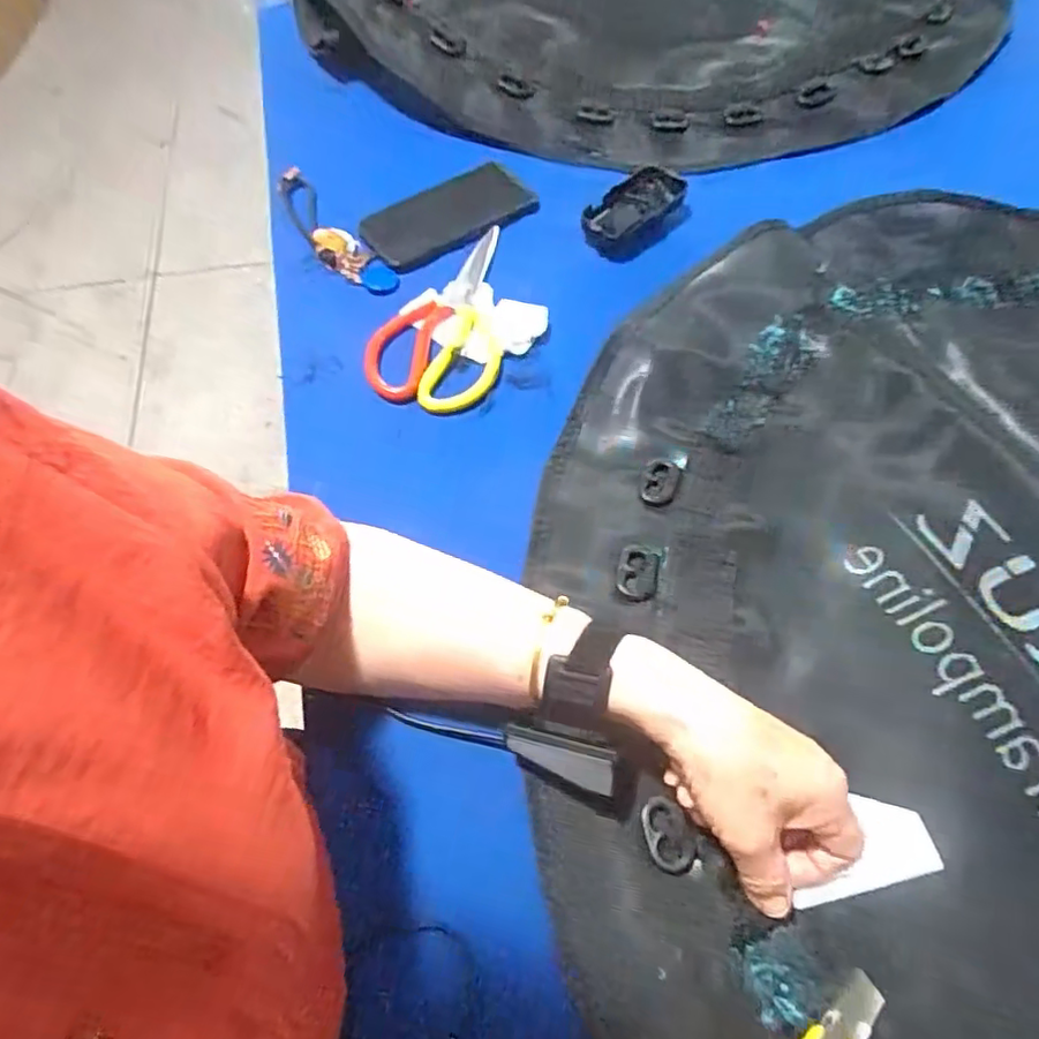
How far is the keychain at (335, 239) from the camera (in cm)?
65.0
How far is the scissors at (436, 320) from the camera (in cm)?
59.2
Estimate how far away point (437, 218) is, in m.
0.65
